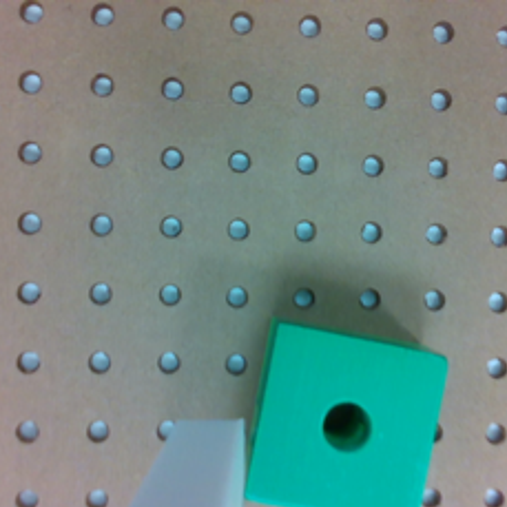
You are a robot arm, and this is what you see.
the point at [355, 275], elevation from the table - 0.0 centimeters
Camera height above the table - 25.4 centimeters
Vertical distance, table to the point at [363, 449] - 3.2 centimeters
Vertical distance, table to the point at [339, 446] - 2.8 centimeters
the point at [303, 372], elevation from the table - 3.2 centimeters
